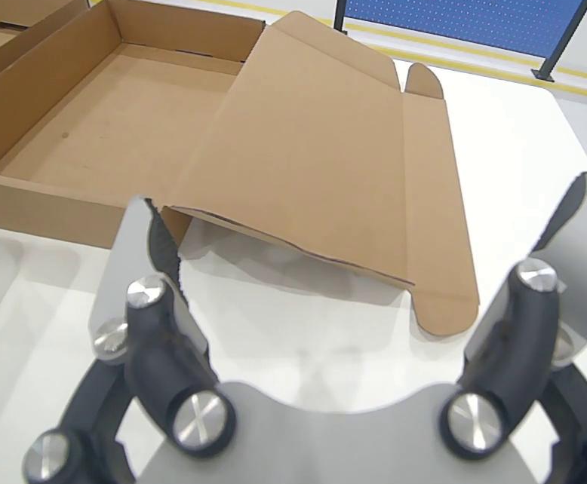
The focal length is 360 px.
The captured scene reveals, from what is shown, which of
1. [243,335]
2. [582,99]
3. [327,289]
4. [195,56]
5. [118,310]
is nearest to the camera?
[118,310]

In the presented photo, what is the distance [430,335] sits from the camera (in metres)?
0.29

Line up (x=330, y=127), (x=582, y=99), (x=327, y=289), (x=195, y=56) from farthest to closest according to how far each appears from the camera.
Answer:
(x=582, y=99)
(x=195, y=56)
(x=330, y=127)
(x=327, y=289)

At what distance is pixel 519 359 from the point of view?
6.8cm

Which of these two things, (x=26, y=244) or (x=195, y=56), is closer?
(x=26, y=244)

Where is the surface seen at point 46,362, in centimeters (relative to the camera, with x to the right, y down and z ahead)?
(-16.7, 8.1, 27.5)

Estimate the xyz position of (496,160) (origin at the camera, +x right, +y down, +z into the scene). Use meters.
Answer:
(0.251, -0.097, 0.411)

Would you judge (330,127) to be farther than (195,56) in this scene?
No

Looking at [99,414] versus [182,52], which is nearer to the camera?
[99,414]

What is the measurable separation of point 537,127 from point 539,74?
7.527 feet

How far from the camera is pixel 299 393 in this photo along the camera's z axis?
26.9cm

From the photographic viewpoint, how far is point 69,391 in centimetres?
26.6

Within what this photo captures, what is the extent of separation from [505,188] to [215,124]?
0.32m

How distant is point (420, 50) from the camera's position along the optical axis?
6.835 feet

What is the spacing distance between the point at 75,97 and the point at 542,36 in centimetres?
262.9

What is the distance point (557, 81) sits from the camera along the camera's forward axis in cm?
204.1

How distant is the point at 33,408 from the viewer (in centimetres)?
26.0

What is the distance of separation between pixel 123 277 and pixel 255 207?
183 mm

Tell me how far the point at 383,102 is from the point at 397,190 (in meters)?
0.15

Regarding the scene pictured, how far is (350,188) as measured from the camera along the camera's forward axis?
0.32 m

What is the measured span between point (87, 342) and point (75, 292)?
0.04 metres

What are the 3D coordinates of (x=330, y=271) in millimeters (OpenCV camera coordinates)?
(33, 26, 321)

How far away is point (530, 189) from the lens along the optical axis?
1.268 feet
